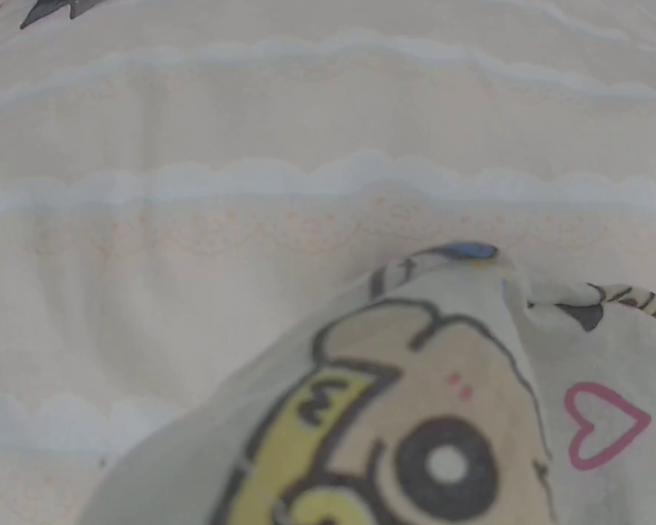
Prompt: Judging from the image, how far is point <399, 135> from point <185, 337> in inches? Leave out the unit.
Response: 3.7

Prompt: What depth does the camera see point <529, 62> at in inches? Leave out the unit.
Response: 6.5

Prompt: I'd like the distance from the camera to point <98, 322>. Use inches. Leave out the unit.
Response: 4.2

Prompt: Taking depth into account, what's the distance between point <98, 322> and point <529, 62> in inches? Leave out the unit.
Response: 8.0

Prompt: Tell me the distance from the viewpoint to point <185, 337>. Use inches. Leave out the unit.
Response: 4.0

